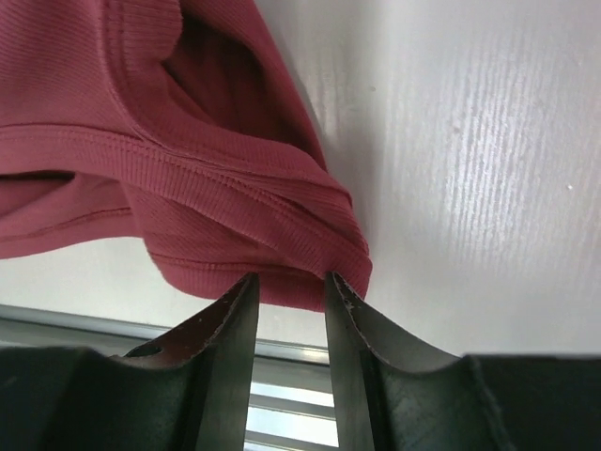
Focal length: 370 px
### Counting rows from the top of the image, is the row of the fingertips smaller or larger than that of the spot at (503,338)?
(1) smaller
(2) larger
1

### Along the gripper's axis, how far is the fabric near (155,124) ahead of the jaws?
0.011 metres

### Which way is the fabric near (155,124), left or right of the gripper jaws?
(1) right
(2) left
2

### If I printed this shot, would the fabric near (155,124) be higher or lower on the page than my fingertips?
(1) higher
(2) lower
1

